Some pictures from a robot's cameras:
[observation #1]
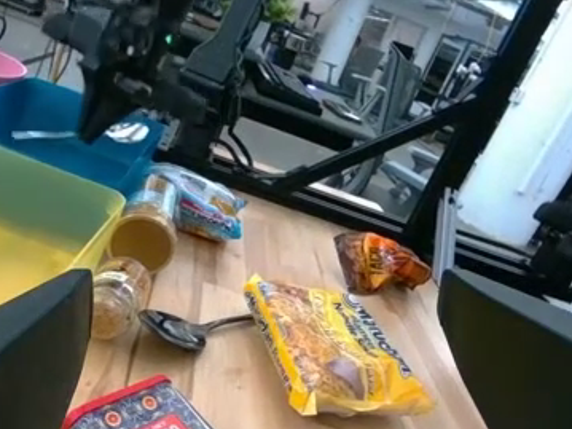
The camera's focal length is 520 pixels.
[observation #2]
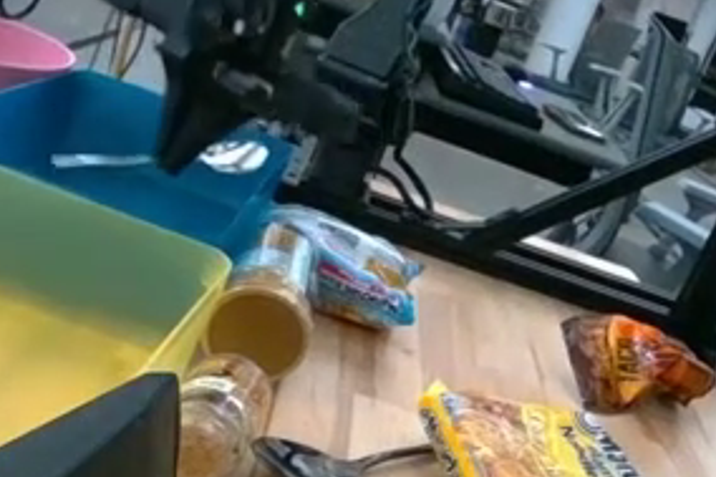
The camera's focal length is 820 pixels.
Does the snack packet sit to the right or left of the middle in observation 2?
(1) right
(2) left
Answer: 1
